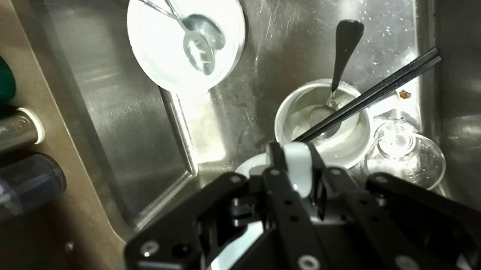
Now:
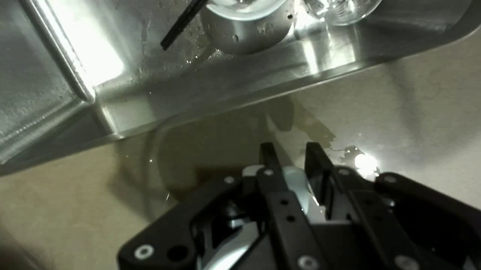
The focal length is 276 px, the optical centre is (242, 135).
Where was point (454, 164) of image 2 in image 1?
out of view
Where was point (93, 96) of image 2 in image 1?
[196, 170]
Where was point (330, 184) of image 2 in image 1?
on the gripper
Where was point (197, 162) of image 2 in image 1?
out of view
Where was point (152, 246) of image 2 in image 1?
on the gripper
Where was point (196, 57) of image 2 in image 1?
hidden
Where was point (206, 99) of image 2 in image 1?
hidden
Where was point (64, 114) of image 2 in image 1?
[176, 188]
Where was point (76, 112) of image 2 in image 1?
[184, 186]
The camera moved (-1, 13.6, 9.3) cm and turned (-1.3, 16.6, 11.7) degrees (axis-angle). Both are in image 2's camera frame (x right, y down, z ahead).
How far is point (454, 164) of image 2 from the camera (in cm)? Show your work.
Same point in image 1: out of view, so can't triangulate
Depth by eye ≈ 19.7 cm
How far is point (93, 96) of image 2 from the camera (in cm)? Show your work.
Same point in image 1: (196, 170)
Lens distortion: small
With the camera's turn undone = (196, 170) rotated by (1.3, -16.6, -11.7) degrees = (117, 185)
Parallax in y = 185 - 96 = 89 px
Pixels from centre = 185 - 135 = 50 px
Depth = (focal length * move down - pixels from centre * move ahead) / parallax = (276 * 13.6 - 50 * 9.3) / 89 = (3753.6 - 465) / 89 = 3288.6 / 89 = 37.0 cm
